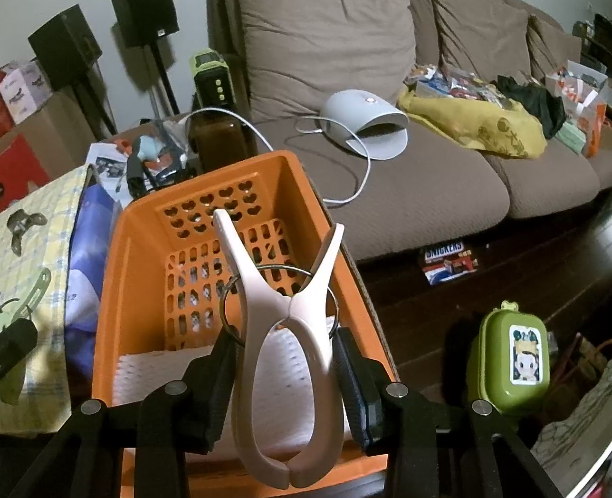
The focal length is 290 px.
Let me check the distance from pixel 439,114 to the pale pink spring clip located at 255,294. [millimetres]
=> About 730 millimetres.
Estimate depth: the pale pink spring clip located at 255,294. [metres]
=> It's 0.106 metres away.
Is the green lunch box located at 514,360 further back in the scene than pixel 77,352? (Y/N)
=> Y.
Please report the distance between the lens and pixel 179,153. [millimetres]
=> About 586 millimetres from the camera.
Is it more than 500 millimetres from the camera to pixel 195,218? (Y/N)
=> N.
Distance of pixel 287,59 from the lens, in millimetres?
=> Roughly 628 millimetres from the viewpoint.
